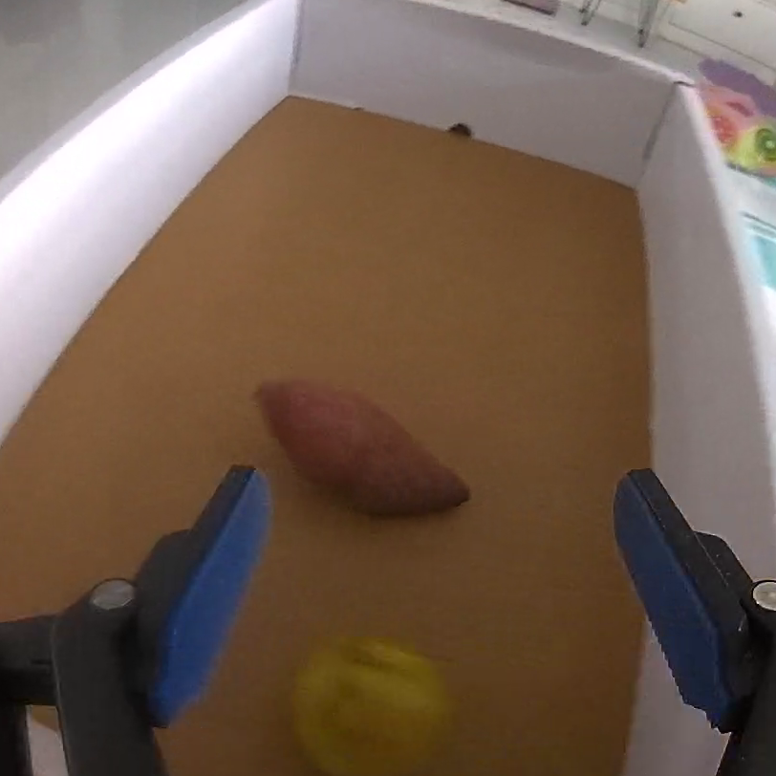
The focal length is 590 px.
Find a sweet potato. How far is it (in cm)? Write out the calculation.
Pixel: (362, 449)
Edges: (258, 389), (449, 511)
Apparent size = √((449 - 258)² + (511 - 389)²) = 227 px
Physical size ≈ 8.9 cm
Depth = focal length × physical size / apparent size = 590 × 8.9 / 227 = 23.1 cm
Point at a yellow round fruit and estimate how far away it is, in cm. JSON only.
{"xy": [372, 707], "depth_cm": 14.3}
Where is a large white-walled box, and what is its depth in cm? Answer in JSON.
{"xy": [695, 301], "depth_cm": 26.7}
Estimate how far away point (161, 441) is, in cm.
22.2
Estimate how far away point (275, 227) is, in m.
0.319
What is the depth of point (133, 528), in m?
0.195
